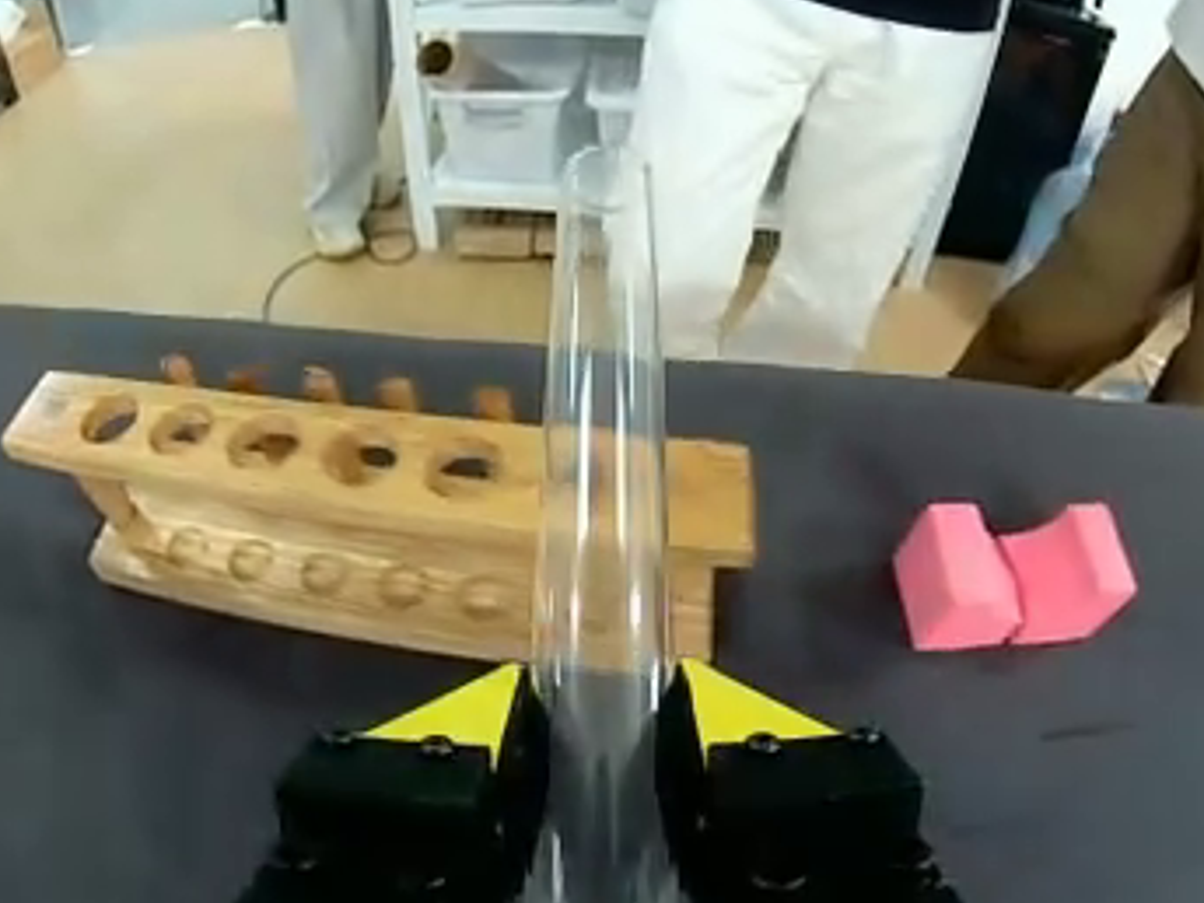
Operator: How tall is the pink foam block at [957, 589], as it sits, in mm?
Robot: 38 millimetres
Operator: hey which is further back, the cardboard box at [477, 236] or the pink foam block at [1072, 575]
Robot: the cardboard box
